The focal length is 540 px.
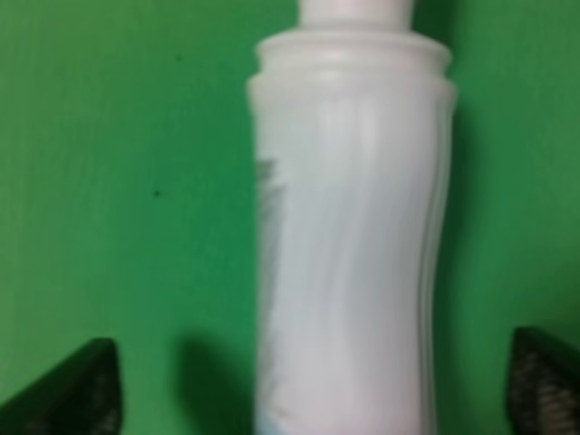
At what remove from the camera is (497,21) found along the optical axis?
0.142 m

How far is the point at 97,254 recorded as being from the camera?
0.147m

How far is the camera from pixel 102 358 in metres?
0.105

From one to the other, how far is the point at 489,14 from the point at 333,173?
2.61 inches

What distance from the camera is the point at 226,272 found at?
148mm

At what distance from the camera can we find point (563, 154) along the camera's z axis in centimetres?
14.8

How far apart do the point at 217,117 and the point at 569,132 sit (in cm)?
9.3

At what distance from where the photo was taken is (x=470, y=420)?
15.8 cm

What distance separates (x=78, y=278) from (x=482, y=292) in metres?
0.110

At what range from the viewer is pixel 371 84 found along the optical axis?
4.41 inches

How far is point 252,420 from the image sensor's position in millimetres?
154

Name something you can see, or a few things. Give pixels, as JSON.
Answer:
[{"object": "bottle", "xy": [349, 253]}]

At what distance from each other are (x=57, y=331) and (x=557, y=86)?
14.9cm

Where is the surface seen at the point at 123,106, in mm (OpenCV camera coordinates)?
(-42, -30, 141)

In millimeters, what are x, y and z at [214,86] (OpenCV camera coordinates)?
(-19, -35, 141)
